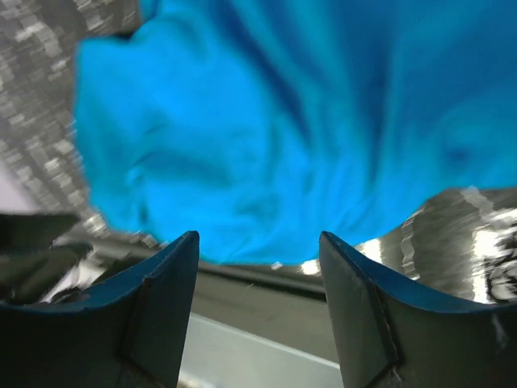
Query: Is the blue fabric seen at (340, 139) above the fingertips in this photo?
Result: yes
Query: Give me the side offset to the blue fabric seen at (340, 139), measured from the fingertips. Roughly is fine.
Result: 5 cm to the right
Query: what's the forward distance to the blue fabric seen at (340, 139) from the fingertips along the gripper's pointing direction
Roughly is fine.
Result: 8 cm
